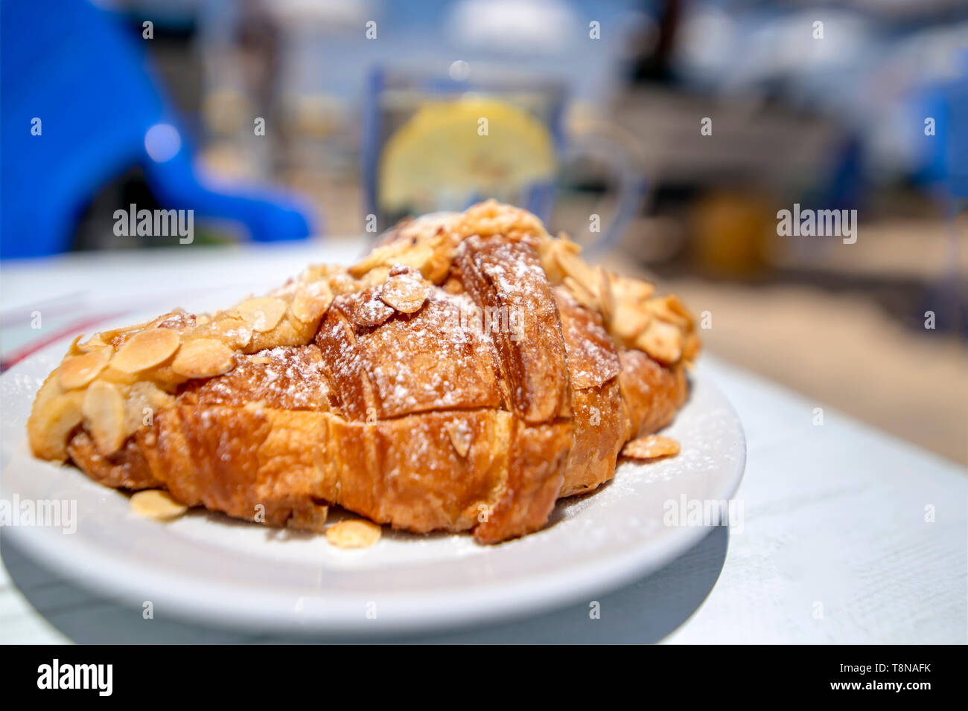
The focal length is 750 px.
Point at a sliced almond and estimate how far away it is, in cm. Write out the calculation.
Position in the image: (105, 416)
Opposite edges: (99, 380), (110, 453)
Apparent span = √((110 − 99)² + (453 − 380)²) = 74 px
Actual span ≈ 1.6 cm
Depth = focal length × actual span ÷ apparent span = 750 × 1.6 ÷ 74 = 16.2 cm
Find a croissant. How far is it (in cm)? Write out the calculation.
Position in the image: (386, 385)
Opposite edges: (27, 428), (695, 346)
Apparent span = √((695 − 27)² + (428 − 346)²) = 673 px
Actual span ≈ 15.2 cm
Depth = focal length × actual span ÷ apparent span = 750 × 15.2 ÷ 673 = 16.9 cm
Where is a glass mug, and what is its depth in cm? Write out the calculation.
Position in the image: (481, 148)
Opposite edges: (363, 125), (644, 179)
Apparent span = √((644 − 363)² + (179 − 125)²) = 286 px
Actual span ≈ 11.8 cm
Depth = focal length × actual span ÷ apparent span = 750 × 11.8 ÷ 286 = 30.9 cm
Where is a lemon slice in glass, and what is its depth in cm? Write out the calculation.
Position in the image: (463, 152)
Opposite edges: (380, 167), (550, 137)
Apparent span = √((550 − 380)² + (167 − 137)²) = 173 px
Actual span ≈ 7.0 cm
Depth = focal length × actual span ÷ apparent span = 750 × 7.0 ÷ 173 = 30.3 cm
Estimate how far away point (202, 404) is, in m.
0.167
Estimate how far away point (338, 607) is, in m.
0.136
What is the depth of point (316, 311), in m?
0.180
